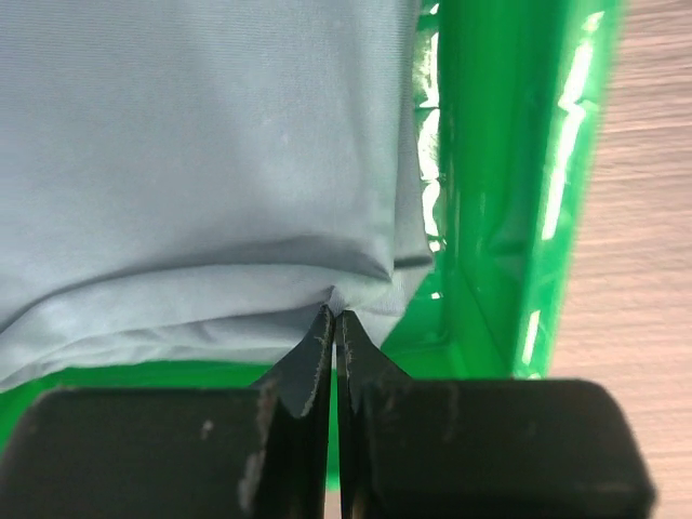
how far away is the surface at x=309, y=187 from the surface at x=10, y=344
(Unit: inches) ~5.4 inches.
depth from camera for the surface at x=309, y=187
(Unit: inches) ~5.8 inches.
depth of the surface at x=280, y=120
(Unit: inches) ~5.3 inches.
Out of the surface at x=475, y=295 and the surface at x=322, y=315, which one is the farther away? The surface at x=475, y=295.
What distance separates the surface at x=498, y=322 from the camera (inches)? ~5.4 inches.
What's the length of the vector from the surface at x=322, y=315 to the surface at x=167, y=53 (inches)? ~3.6 inches.
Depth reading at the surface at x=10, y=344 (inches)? ~6.6 inches.
